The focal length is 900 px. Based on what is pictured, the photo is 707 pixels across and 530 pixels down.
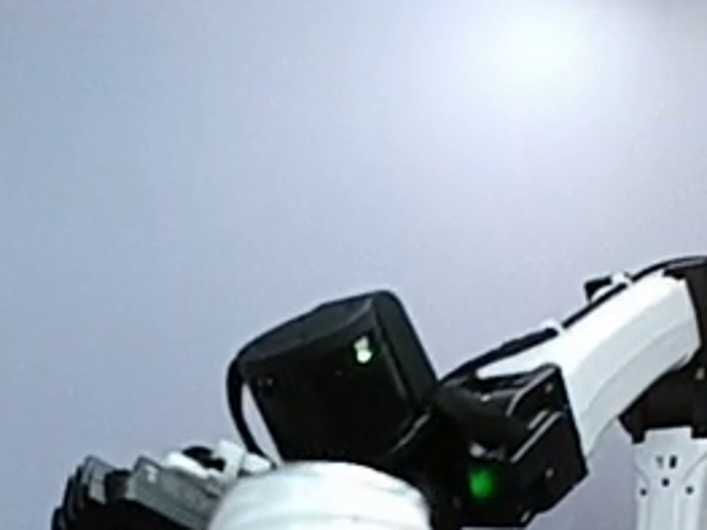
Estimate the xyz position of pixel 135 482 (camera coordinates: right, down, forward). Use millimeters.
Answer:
(-61, 61, 244)

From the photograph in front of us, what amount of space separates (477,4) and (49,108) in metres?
0.416

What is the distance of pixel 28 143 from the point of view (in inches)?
33.18

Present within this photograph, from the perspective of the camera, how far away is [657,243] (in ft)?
2.484

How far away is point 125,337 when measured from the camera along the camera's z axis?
31.88 inches

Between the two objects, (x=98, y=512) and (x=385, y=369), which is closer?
(x=98, y=512)

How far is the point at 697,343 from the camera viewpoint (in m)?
0.542

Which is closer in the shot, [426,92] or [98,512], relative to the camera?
[98,512]

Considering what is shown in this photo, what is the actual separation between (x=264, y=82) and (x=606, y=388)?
0.477 metres

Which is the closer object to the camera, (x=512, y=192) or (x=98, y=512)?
(x=98, y=512)

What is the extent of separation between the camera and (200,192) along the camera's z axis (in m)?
0.814

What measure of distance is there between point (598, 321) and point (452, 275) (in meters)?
0.289

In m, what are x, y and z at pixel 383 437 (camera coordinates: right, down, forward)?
(0.011, 0.065, 0.337)

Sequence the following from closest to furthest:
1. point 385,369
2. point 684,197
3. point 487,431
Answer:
point 385,369, point 487,431, point 684,197

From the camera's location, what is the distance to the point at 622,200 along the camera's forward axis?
76.5cm

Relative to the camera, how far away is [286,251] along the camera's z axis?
2.621 feet

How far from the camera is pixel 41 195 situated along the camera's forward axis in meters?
0.836

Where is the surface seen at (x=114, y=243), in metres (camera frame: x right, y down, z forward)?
(-0.221, -0.022, 0.820)

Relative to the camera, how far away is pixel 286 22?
2.691 ft

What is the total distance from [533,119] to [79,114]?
0.423 meters

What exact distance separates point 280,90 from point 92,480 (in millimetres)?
613

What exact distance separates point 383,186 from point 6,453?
43.6cm

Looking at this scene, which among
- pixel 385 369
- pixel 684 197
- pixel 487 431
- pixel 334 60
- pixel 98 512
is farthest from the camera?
pixel 334 60
